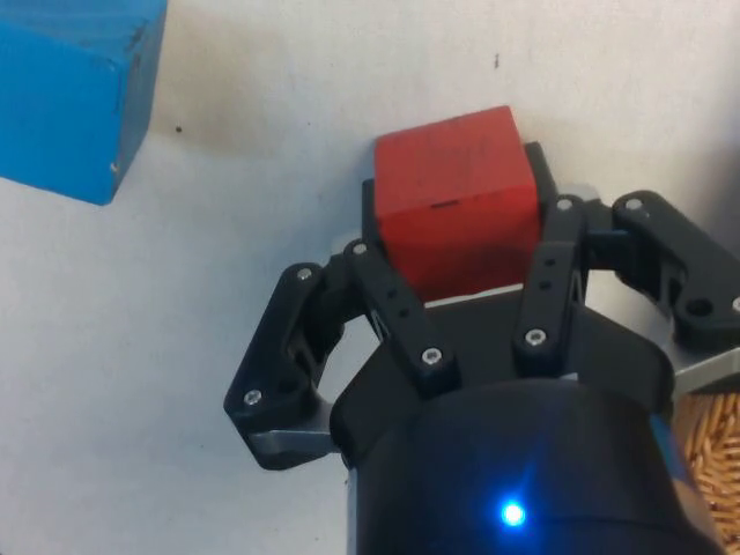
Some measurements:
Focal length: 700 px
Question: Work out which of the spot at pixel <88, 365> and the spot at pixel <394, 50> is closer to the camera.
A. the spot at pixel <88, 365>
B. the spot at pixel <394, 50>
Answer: B

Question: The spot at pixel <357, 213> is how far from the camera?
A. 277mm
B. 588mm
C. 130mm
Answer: A

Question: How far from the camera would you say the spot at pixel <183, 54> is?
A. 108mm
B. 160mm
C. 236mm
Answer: C

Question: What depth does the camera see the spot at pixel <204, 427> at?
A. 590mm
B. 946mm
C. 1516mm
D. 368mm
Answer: D

